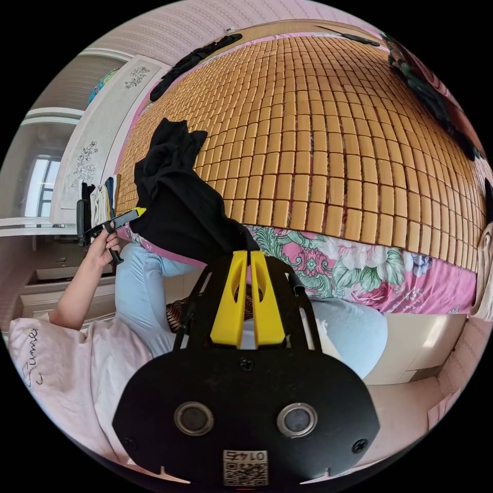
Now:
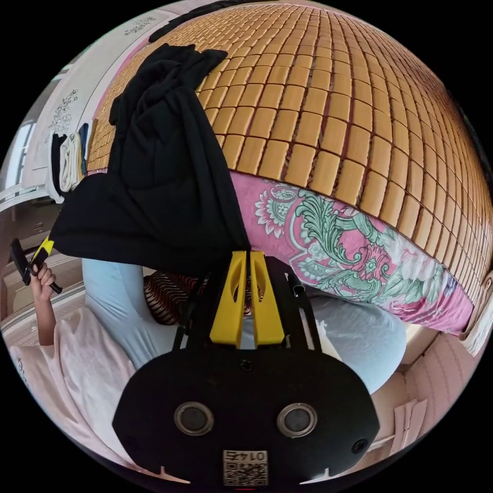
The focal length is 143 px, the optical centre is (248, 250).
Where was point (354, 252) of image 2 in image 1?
[294, 257]
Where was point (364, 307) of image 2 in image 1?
[325, 300]
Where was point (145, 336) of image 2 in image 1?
[164, 340]
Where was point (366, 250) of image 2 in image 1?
[302, 253]
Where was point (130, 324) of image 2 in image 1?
[153, 332]
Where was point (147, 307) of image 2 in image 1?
[168, 324]
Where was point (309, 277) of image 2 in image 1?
hidden
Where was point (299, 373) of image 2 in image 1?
on the gripper
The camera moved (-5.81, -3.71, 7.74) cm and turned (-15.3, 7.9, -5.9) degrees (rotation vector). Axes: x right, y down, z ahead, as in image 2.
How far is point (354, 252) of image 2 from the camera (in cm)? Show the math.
Match in image 1: (294, 257)
Lens distortion: too large to triangulate
Depth by eye ≈ 10.7 cm
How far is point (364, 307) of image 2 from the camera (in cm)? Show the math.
Match in image 1: (325, 300)
Lens distortion: too large to triangulate
Depth by eye ≈ 12.7 cm
